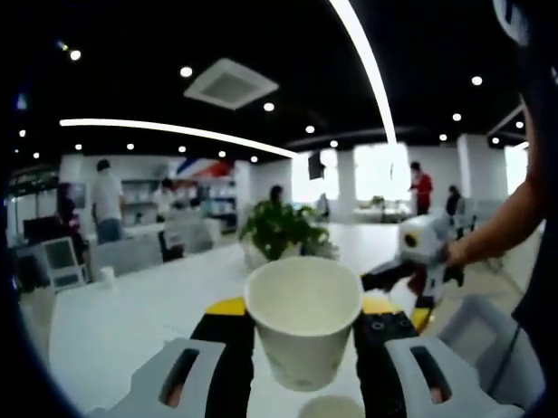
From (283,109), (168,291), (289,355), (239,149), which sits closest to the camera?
(289,355)

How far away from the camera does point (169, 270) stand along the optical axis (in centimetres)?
84.6

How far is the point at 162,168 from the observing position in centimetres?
445.5

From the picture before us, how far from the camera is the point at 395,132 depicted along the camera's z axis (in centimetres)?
380.2

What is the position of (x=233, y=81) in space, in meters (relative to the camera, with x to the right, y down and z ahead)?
(-0.571, -1.482, 1.858)

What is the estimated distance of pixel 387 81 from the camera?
2.243 m

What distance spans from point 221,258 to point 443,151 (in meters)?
5.558

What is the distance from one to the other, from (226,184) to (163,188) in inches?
99.42

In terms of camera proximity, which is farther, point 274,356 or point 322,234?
point 322,234

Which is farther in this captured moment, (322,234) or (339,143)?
(339,143)

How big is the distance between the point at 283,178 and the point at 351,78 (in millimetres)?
4007

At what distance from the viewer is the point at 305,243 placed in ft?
2.765

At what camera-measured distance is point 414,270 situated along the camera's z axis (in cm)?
26.1

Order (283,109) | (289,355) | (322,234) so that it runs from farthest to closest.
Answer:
1. (283,109)
2. (322,234)
3. (289,355)

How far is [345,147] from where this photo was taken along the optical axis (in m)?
5.267

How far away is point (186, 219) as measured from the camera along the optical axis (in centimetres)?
171.5

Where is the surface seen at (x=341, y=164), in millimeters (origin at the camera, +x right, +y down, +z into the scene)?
(1803, -1331, 5363)

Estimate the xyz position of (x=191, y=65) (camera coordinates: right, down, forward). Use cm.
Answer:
(-101.6, -158.1, 153.1)

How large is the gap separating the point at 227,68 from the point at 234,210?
15.865 feet

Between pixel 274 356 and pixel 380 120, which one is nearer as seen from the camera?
pixel 274 356

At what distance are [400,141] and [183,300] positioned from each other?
564.2 cm

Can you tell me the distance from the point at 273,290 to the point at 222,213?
5964 mm

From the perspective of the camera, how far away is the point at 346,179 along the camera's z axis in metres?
5.283
